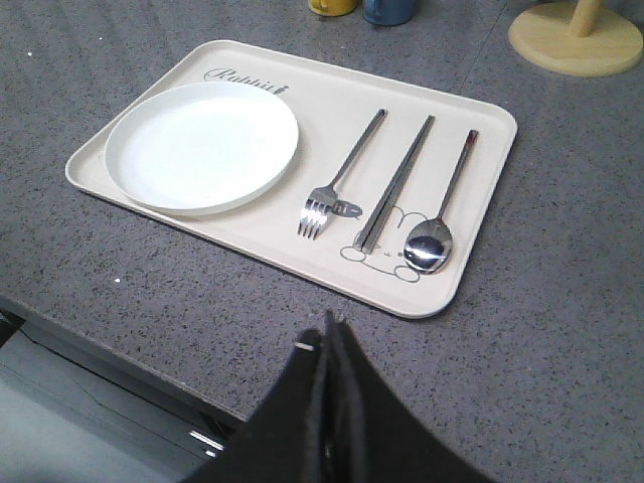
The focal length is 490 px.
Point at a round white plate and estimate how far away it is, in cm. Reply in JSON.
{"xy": [204, 146], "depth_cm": 49.4}
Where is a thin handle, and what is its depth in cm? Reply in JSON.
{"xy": [470, 140], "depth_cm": 48.4}
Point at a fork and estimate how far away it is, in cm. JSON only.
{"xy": [323, 198], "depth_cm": 42.8}
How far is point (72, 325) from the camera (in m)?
0.374
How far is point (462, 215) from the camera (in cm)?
42.8
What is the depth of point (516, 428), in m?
0.317
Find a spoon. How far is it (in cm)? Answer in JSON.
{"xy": [428, 244], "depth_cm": 39.7}
